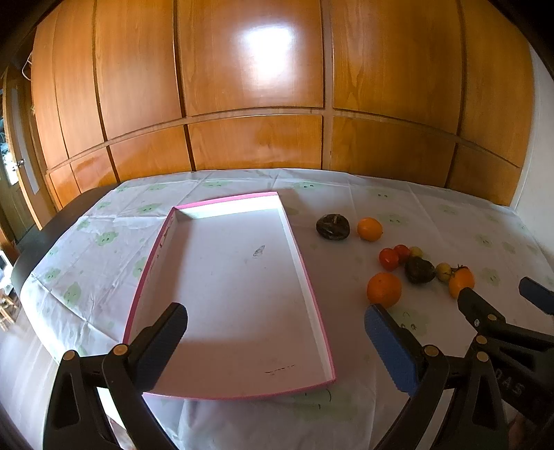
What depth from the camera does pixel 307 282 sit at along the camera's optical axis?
0.663 ft

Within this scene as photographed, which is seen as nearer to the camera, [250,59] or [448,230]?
[448,230]

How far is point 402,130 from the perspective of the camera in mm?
407

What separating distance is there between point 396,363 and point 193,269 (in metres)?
0.248

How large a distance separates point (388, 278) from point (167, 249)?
0.968 ft

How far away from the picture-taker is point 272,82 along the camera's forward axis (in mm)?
396

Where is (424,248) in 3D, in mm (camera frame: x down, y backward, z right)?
(11, -281, 239)

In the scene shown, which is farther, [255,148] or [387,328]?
[255,148]

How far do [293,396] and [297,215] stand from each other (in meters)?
0.270

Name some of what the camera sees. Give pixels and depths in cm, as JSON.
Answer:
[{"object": "pink-rimmed tray", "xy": [248, 300], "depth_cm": 22.1}]

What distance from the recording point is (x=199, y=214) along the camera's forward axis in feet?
1.140

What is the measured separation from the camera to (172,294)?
0.743 ft

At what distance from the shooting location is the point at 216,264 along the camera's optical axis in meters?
0.264

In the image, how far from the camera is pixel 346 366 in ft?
0.529

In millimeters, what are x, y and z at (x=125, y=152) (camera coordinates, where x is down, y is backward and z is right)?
(-312, -557, -524)

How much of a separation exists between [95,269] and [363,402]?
0.417 m

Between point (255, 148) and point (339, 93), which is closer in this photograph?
point (339, 93)

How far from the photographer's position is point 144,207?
1.351ft
